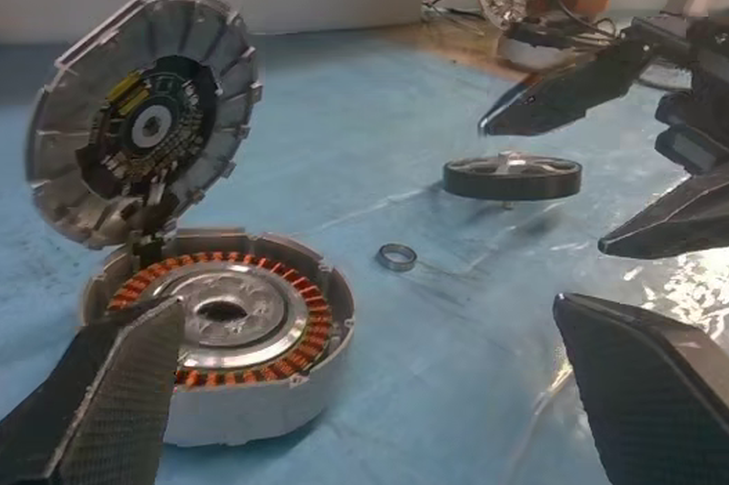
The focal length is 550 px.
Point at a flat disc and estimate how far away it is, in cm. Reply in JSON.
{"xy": [511, 177], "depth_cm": 31.3}
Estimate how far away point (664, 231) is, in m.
0.160
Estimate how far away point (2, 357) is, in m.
0.192
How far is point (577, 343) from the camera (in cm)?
9.1
